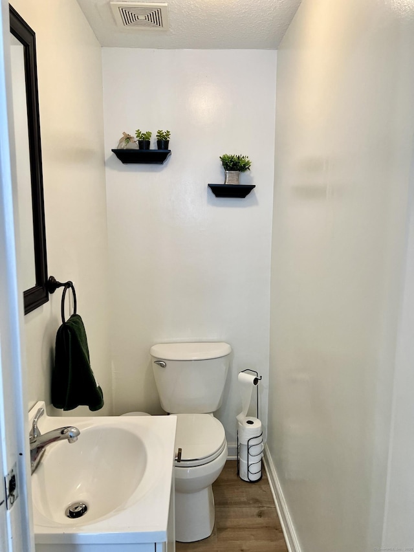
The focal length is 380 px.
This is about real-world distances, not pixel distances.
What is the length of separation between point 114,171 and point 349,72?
1434mm

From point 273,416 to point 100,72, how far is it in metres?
2.21

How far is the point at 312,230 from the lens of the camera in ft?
5.09

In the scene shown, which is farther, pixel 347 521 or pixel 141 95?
pixel 141 95

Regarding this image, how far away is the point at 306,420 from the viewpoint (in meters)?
1.62

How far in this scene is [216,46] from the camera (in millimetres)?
2139

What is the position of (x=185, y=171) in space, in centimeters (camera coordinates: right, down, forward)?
(-12, -62, 226)

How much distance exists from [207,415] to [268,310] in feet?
2.39

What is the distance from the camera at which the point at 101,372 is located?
2107 mm

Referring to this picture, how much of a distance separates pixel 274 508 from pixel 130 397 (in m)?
1.03

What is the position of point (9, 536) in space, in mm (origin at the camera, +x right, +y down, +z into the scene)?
(-295, 390, 572)

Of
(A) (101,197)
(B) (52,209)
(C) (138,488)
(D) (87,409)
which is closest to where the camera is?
(C) (138,488)

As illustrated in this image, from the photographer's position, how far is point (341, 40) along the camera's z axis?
1228 millimetres

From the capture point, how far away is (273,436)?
2303 mm

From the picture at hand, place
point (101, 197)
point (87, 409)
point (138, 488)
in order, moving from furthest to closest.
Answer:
point (101, 197) → point (87, 409) → point (138, 488)

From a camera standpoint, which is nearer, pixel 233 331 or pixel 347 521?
pixel 347 521

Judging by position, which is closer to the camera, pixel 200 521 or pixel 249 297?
pixel 200 521

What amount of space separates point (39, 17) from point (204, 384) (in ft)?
6.05

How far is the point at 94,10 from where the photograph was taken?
1758 millimetres

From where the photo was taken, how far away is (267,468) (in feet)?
7.75

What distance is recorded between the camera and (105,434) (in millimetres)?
1297

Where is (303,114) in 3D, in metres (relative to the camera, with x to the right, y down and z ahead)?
(0.42, -0.71, 1.68)

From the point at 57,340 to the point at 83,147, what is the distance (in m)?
0.93
